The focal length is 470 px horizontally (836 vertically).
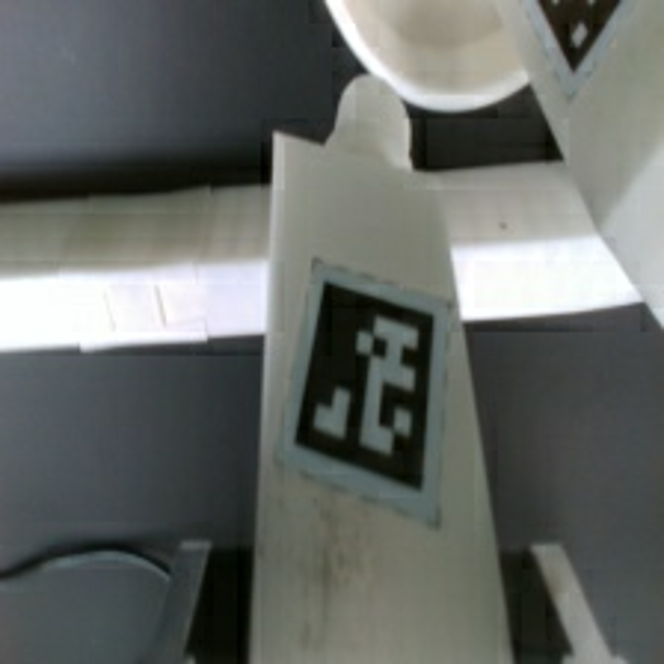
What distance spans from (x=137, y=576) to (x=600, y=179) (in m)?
0.29

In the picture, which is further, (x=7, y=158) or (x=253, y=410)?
(x=253, y=410)

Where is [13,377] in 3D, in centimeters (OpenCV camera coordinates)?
(-16.2, 1.4, 23.4)

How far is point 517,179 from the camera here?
184 mm

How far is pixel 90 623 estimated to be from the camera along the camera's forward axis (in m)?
0.32

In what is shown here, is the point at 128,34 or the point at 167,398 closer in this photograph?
the point at 128,34

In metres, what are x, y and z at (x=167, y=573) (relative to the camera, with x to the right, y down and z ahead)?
(-0.107, 0.088, 0.297)

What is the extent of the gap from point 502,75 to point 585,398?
0.14 metres

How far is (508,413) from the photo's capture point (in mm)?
243

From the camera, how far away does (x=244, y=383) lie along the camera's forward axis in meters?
0.23

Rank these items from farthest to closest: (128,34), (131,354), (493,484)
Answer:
(493,484) > (131,354) > (128,34)

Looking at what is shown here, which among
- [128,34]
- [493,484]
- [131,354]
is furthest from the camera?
[493,484]

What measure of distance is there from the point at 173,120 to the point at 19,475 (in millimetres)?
166

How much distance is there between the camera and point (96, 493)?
0.880 feet

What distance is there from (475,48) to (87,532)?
0.26m

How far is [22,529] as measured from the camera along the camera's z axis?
28.1 centimetres

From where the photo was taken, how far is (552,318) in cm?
21.9

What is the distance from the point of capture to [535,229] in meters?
0.17

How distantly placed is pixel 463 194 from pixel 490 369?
0.07m

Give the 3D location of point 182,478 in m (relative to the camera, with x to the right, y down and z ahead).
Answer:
(-0.087, 0.048, 0.264)

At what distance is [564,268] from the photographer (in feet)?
0.56

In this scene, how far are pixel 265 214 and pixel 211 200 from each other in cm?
2.4

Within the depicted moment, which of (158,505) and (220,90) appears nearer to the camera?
(220,90)
